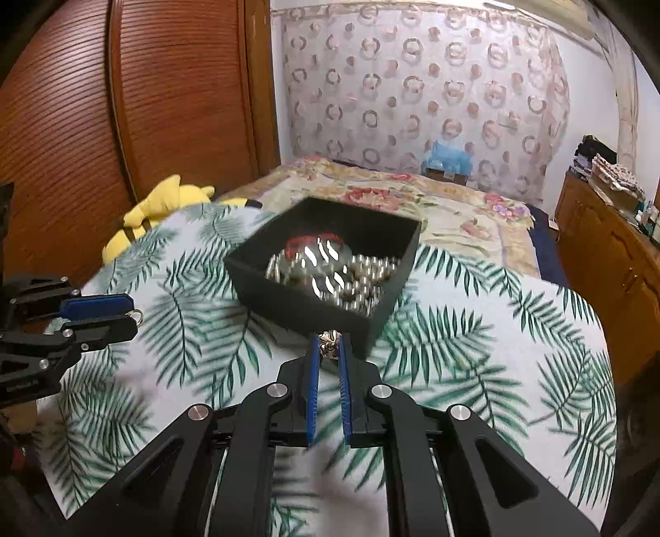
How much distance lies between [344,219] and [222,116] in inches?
44.56

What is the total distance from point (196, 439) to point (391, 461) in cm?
5.5

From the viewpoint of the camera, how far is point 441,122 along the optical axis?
4.923 ft

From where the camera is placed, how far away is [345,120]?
1792mm

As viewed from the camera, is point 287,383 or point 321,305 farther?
point 321,305

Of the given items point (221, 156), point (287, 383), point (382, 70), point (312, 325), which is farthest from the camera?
point (382, 70)

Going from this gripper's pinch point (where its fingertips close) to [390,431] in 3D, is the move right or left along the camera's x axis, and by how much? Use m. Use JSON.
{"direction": "right", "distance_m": 0.017}

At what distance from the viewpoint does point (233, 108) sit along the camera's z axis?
0.995 m

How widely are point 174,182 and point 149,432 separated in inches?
28.23

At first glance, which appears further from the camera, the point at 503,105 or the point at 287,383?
the point at 503,105

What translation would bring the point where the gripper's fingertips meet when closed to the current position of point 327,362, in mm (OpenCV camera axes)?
(-2, 26, 56)

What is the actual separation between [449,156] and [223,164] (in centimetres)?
154.3

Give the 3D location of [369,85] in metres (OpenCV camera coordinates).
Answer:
(0.312, -1.479, 1.516)

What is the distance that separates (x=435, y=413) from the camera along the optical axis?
0.235ft

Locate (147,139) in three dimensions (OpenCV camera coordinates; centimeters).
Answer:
(-68.9, -53.2, 67.4)

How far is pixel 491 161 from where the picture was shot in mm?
1464

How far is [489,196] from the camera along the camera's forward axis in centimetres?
108.5

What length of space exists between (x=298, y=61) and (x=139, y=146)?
5.518 feet

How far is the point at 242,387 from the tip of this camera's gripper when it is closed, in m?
0.088

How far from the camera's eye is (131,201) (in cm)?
73.8

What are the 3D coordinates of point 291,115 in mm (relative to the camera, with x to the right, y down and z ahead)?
(-332, -1468, 1934)

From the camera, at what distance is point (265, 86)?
165.4cm

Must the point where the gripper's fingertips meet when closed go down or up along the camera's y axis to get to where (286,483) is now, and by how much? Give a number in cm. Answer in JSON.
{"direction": "down", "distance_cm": 8.9}

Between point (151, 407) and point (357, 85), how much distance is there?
2.167m

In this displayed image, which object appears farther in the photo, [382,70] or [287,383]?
[382,70]

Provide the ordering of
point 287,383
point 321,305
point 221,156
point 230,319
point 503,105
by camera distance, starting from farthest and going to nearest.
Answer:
point 503,105
point 221,156
point 230,319
point 321,305
point 287,383

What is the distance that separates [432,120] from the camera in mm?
1518
